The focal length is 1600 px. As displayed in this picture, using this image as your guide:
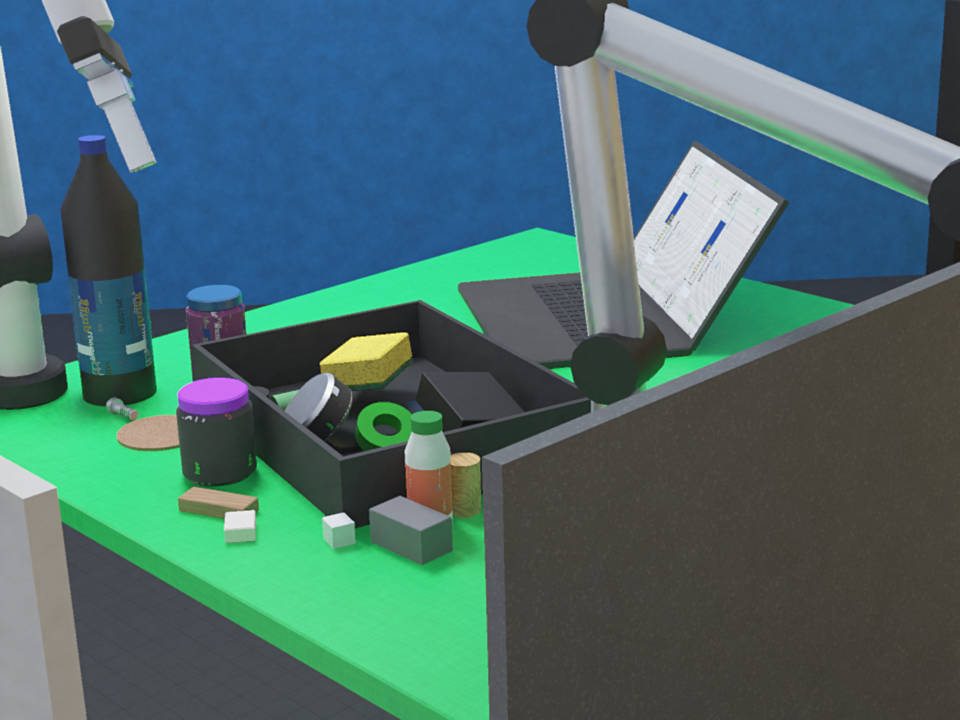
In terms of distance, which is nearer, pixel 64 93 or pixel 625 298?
pixel 625 298

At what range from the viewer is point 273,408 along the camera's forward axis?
166.1 cm

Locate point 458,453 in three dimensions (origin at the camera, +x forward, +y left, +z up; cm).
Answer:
(158.7, 2.1, -9.3)

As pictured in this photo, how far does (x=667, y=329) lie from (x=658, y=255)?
0.578 feet

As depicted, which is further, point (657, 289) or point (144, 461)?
point (657, 289)

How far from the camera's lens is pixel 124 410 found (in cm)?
183.6

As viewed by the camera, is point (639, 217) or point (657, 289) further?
point (639, 217)

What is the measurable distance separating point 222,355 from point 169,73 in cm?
315.8

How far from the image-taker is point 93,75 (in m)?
1.361

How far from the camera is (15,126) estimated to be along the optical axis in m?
4.865

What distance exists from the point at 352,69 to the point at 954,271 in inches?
140.67

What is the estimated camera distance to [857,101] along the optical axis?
5014mm

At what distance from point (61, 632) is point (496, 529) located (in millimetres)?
345

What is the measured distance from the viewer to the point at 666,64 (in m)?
1.385

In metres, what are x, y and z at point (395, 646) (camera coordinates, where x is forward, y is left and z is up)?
(1.346, 0.071, -0.241)

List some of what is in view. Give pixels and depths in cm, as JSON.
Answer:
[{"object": "laptop", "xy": [671, 260], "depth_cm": 215.2}, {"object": "box", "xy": [411, 530], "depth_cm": 148.0}]

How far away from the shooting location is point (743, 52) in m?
4.937

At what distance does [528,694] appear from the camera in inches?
46.53
